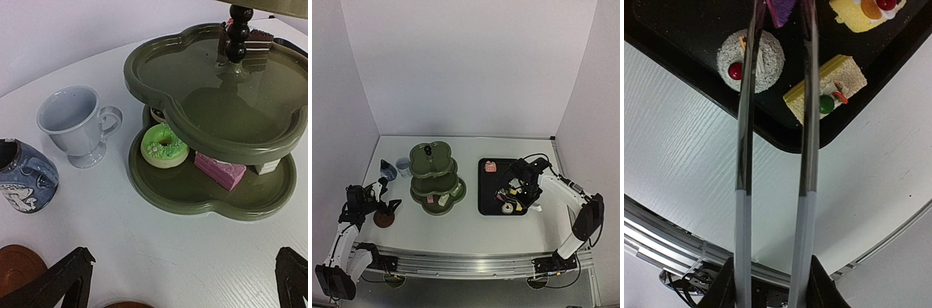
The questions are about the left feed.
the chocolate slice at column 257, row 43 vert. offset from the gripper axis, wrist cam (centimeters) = up 11
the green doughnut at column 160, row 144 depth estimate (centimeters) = 29
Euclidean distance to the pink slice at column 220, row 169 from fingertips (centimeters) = 19
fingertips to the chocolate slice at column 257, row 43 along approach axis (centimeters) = 23
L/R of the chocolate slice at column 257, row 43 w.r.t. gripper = right
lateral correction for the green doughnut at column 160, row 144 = left
